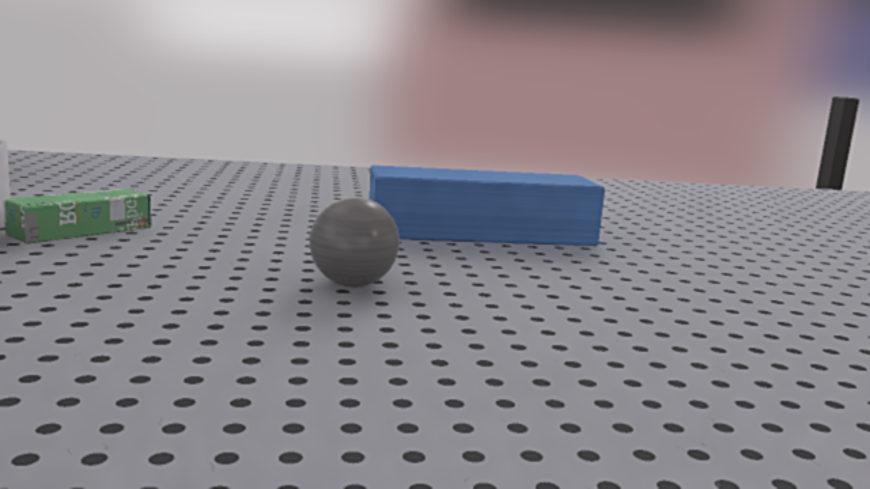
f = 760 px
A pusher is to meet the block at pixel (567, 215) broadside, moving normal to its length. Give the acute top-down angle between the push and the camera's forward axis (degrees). 8
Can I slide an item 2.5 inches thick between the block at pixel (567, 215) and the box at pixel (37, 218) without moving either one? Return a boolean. true
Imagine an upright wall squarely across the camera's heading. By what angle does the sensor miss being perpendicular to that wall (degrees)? 76
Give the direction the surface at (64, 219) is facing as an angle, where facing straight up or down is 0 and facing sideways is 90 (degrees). 90
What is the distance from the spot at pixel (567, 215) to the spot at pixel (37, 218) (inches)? 11.9
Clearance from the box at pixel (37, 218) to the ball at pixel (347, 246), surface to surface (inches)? 5.3
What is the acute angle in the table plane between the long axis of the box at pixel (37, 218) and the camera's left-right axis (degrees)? 50
